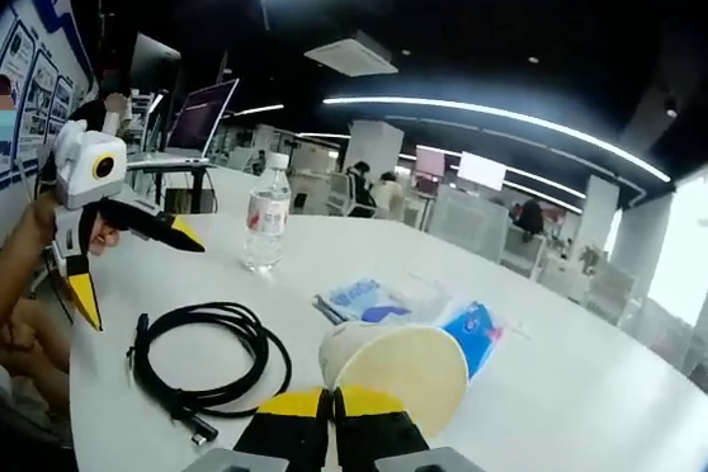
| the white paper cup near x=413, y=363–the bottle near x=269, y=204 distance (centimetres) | 29.9 |
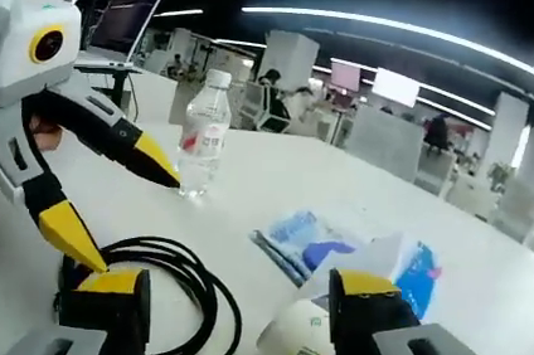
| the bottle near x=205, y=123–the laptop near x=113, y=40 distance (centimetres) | 53.6 |
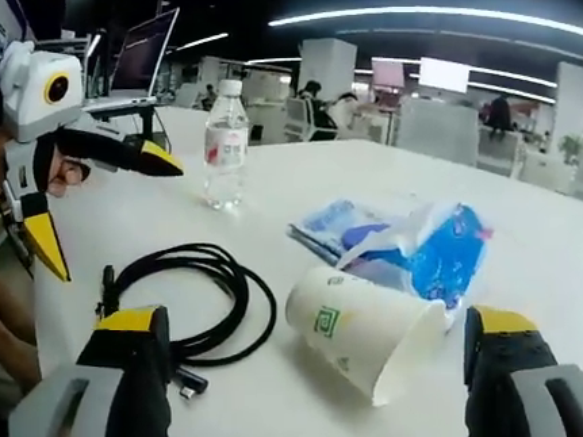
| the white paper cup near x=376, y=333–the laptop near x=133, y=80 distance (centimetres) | 83.4 |
